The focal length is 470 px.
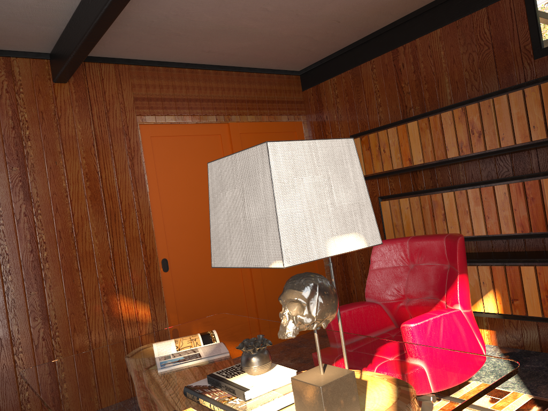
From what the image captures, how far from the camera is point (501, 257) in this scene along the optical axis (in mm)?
3108

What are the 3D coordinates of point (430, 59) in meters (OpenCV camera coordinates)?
(1.19, -1.12, 3.62)

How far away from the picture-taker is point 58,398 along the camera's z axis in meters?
1.80

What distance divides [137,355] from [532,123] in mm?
2527

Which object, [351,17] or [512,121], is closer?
[512,121]

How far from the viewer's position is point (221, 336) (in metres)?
2.38

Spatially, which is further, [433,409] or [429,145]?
[429,145]

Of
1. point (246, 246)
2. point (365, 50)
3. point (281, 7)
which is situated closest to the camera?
point (246, 246)

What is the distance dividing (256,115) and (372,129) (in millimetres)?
1194

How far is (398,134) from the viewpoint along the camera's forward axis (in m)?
3.55

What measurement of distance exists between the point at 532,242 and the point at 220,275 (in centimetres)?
241

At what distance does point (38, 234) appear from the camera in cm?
325

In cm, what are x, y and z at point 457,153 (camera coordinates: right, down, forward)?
(123, -35, 319)

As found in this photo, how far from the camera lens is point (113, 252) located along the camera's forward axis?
354 cm

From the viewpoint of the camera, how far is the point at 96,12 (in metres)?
2.52

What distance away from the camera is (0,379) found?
3039mm

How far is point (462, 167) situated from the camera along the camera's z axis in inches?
138

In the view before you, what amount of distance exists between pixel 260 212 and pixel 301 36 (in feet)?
10.2

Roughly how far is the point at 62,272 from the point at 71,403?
5.81 ft

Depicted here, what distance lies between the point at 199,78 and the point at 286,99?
3.14 ft

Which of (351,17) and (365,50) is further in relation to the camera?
(365,50)

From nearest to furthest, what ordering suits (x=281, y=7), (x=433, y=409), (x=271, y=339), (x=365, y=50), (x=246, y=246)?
1. (x=246, y=246)
2. (x=433, y=409)
3. (x=271, y=339)
4. (x=281, y=7)
5. (x=365, y=50)

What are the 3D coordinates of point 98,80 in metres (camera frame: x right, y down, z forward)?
(-1.33, -0.95, 3.60)
